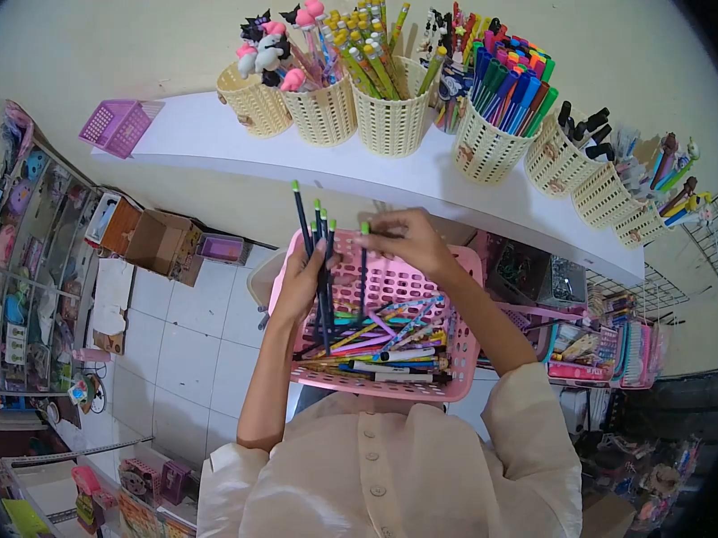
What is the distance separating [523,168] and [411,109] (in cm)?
18.4

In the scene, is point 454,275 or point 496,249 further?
point 496,249

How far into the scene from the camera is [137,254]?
1.204m

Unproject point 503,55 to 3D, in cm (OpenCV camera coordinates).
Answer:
(12.2, -17.1, 15.0)

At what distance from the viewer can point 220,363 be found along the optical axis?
1.222 m

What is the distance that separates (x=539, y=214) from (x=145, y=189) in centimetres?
185.3

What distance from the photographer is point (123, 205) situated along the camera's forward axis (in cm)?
127.3

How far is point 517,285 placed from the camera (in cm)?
50.9

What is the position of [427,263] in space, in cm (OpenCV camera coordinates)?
(7.3, -0.6, 28.7)

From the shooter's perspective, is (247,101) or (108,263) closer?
(247,101)

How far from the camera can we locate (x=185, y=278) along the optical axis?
1245mm

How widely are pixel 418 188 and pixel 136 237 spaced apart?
157.2 centimetres

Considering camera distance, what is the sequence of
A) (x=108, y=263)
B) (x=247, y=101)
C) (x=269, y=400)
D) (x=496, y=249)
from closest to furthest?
(x=247, y=101)
(x=269, y=400)
(x=496, y=249)
(x=108, y=263)

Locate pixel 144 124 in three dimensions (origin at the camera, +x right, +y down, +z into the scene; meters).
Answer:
(-0.424, -0.291, 0.371)

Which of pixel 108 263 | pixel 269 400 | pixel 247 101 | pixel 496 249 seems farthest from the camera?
pixel 108 263

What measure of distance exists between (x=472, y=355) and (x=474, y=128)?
0.985 ft

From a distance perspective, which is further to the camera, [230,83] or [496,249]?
[496,249]

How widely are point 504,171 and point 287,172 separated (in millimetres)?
274

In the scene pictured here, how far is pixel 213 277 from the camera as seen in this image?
1363 mm

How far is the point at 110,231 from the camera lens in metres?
1.250

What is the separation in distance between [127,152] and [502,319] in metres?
0.695

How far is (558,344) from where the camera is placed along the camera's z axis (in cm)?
64.9

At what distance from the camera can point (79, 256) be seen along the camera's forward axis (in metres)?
1.158
